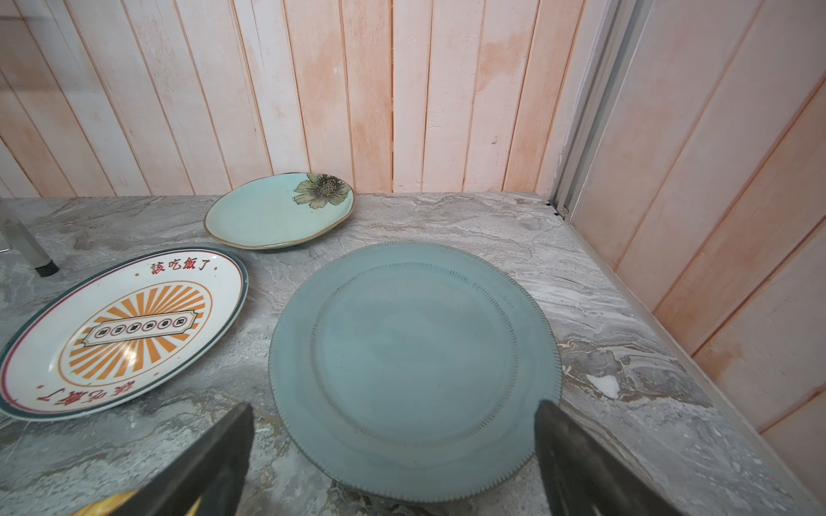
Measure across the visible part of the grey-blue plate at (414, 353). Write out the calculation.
True size ~ 21.7 cm
Edges: (354, 487), (471, 255)
Size in pixels = sqrt((471 - 354)**2 + (487 - 255)**2) = 260 px
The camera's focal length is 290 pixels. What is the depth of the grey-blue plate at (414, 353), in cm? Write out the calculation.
Distance = focal length * true size / size in pixels = 290 * 21.7 / 260 = 24.2 cm
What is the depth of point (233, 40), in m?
0.393
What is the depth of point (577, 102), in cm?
41.8
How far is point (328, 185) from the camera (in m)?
0.462
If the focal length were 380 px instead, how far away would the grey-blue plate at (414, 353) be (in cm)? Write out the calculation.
Distance = focal length * true size / size in pixels = 380 * 21.7 / 260 = 31.7 cm
